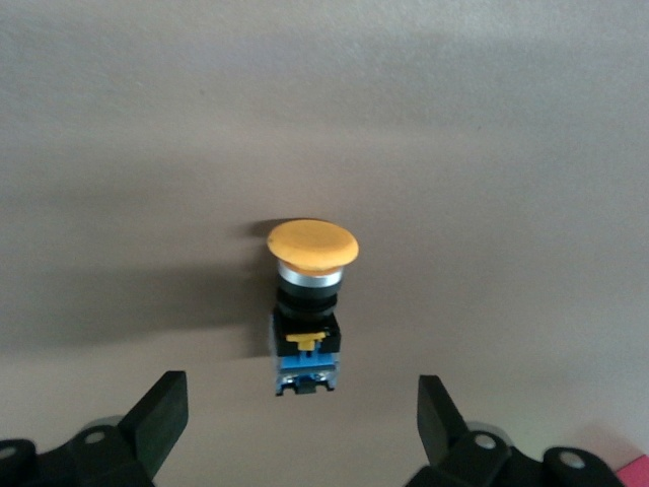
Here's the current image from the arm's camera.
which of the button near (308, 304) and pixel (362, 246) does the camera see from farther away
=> Pixel (362, 246)
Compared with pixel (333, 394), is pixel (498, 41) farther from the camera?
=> No
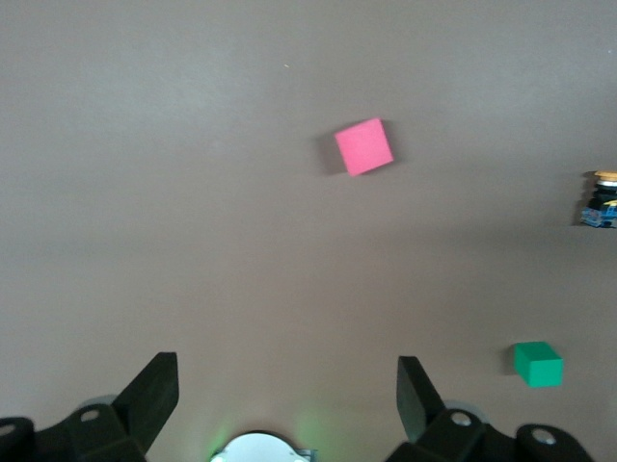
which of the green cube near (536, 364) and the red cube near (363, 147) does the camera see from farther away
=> The green cube
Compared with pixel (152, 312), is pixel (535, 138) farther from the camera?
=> No
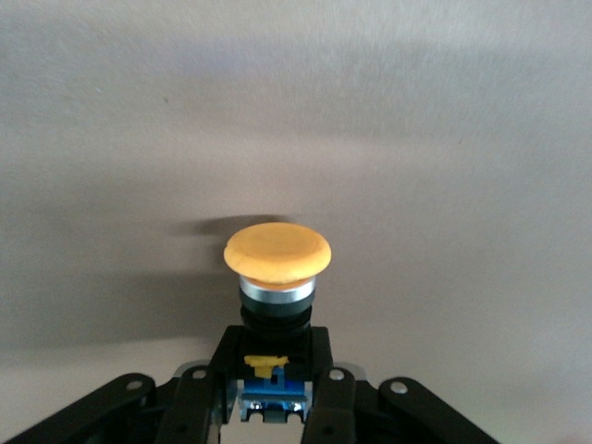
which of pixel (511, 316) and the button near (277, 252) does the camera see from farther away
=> Pixel (511, 316)
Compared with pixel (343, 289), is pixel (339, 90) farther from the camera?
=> No
